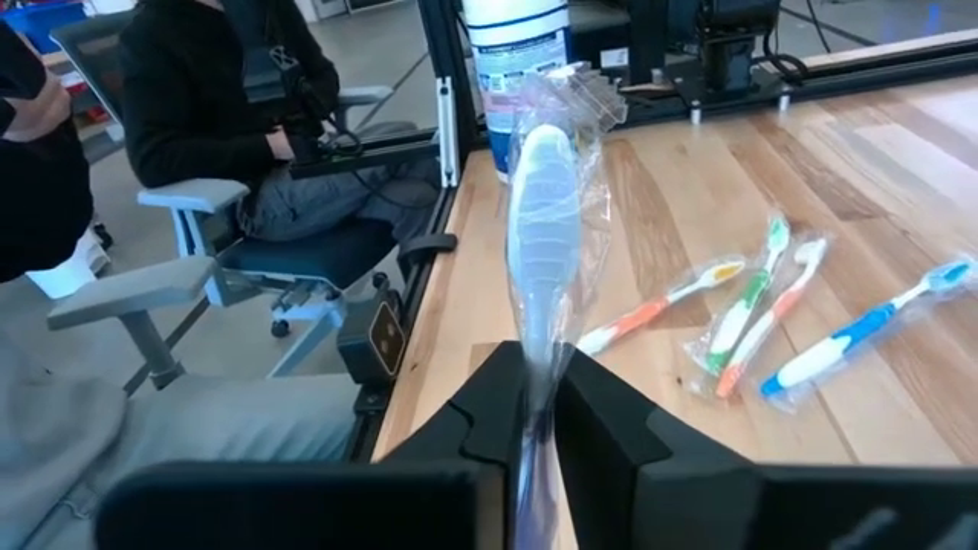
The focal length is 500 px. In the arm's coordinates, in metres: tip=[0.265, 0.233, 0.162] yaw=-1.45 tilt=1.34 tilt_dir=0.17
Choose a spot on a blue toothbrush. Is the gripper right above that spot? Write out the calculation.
Blue toothbrush: at (945, 277)
Spot straight below the gripper: (537, 361)
Error right in the image ~ 0.268 m
Error up in the image ~ 0.197 m
Image right, in the arm's axes = (cos(yaw), sin(yaw)) = (cos(-1.45), sin(-1.45)) = (0.121, -0.993)
Image up, in the arm's axes = (-sin(yaw), cos(yaw)) = (0.993, 0.121)
Move = error right * image right + error up * image up = 0.268 * (0.121, -0.993) + 0.197 * (0.993, 0.121) = (0.228, -0.242) m
New position = tip + move = (0.265, 0.233) + (0.228, -0.242) = (0.493, -0.009) m
Length of the move = sqrt(0.228**2 + (-0.242)**2) = 0.332 m
Lined up (within 0.02 m)? 0.332 >= 0.02, so no
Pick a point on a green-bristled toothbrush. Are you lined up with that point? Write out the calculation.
Green-bristled toothbrush: at (731, 327)
Spot straight below the gripper: (537, 361)
Error right in the image ~ 0.121 m
Error up in the image ~ 0.184 m
Image right, in the arm's axes = (cos(yaw), sin(yaw)) = (cos(-1.45), sin(-1.45)) = (0.121, -0.993)
Image up, in the arm's axes = (-sin(yaw), cos(yaw)) = (0.993, 0.121)
Move = error right * image right + error up * image up = 0.121 * (0.121, -0.993) + 0.184 * (0.993, 0.121) = (0.197, -0.098) m
New position = tip + move = (0.265, 0.233) + (0.197, -0.098) = (0.462, 0.135) m
Length of the move = sqrt(0.197**2 + (-0.098)**2) = 0.220 m
Lined up (within 0.02 m)? 0.220 >= 0.02, so no
